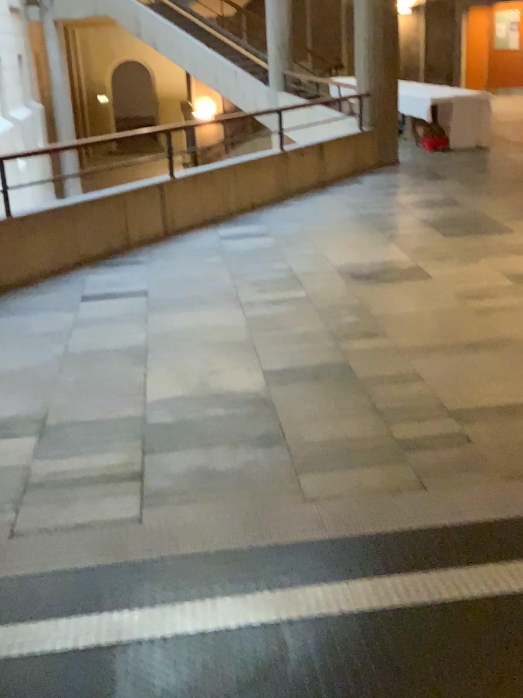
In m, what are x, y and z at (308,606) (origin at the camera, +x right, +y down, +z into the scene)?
(0.14, 0.75, 2.55)

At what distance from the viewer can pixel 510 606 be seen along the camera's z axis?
248 centimetres

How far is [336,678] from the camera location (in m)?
2.24

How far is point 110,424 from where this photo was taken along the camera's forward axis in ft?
12.7

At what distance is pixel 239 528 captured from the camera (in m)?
2.99

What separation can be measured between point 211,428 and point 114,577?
3.66 feet

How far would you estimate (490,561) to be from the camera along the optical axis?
270 cm

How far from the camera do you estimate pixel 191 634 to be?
96.8 inches

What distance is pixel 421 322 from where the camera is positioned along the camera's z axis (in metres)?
4.86

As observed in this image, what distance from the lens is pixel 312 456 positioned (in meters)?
3.49

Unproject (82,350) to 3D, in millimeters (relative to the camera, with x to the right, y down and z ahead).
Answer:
(-985, 11, 4749)

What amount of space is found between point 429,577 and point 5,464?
183 cm

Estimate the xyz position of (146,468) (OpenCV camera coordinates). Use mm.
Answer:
(-456, 475, 3468)

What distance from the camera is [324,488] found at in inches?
127
